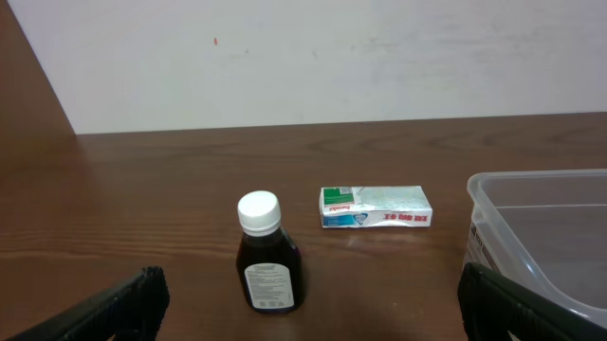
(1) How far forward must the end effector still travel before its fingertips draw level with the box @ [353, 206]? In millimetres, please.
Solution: About 214 mm along the axis.
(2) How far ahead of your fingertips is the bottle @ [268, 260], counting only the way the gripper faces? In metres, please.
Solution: 0.108 m forward.
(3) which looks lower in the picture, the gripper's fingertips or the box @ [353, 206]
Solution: In the picture, the gripper's fingertips appear lower than the box @ [353, 206].
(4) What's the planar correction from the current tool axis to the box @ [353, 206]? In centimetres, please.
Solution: It's 5.2 cm to the right and 11.1 cm down.
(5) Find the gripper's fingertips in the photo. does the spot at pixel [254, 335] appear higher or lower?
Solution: The spot at pixel [254, 335] is lower in the photo.
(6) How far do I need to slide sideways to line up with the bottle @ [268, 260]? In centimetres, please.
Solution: About 2.7 cm to the left.
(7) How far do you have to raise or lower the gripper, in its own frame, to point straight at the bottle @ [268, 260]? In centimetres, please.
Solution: Go 9.1 cm down.
